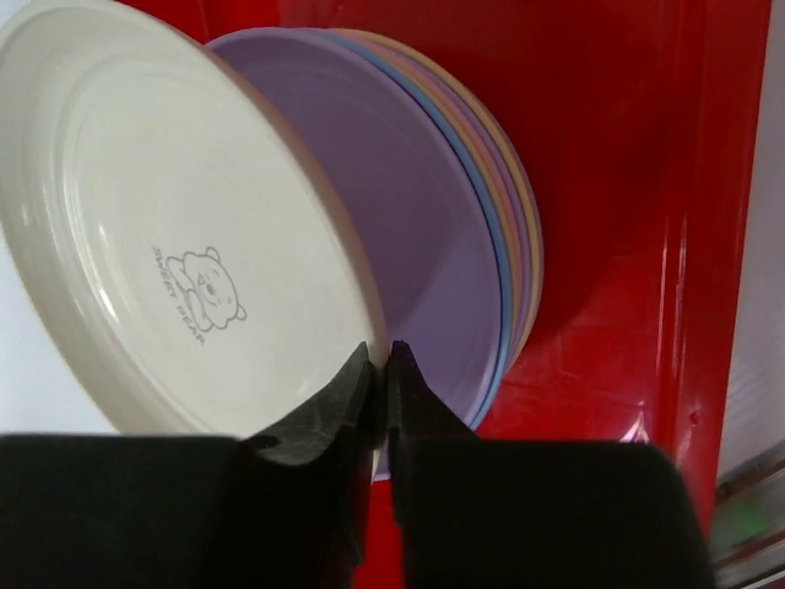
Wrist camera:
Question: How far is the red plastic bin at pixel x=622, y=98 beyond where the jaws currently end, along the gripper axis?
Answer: 10 cm.

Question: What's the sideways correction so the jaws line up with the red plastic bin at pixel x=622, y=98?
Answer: Right 9 cm.

